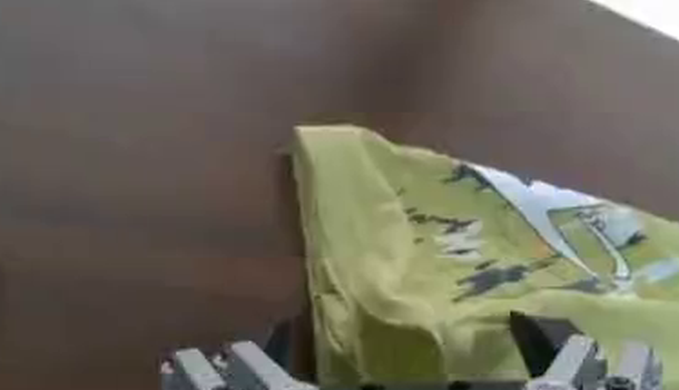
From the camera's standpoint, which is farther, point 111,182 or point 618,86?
point 618,86

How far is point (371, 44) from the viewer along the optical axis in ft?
1.180

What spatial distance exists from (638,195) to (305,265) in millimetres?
245

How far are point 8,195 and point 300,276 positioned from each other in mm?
110

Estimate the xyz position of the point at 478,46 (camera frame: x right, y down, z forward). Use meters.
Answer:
(0.097, -0.103, 0.409)

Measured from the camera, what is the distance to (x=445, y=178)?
309 mm

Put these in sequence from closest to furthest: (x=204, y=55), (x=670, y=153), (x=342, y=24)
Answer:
(x=204, y=55) → (x=342, y=24) → (x=670, y=153)

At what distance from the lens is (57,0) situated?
28.2 centimetres

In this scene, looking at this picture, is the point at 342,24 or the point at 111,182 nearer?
the point at 111,182

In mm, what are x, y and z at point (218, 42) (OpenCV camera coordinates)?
(-61, -78, 309)

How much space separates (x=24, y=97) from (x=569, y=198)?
0.281 meters

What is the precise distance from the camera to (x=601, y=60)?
47.3cm

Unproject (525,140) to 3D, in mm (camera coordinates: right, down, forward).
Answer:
(115, -34, 363)

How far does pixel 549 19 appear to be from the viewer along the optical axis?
480 mm

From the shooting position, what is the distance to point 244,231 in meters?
0.247

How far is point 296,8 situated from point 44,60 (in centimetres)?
14.6

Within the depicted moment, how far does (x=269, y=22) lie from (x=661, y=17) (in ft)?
2.570

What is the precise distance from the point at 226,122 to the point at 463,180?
12.6 centimetres

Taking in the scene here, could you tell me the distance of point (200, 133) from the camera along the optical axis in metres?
0.269

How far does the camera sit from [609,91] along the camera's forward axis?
0.447 meters

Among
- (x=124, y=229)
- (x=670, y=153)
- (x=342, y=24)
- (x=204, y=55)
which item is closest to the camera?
(x=124, y=229)

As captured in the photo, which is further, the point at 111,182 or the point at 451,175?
the point at 451,175

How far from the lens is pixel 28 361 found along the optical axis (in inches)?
7.46
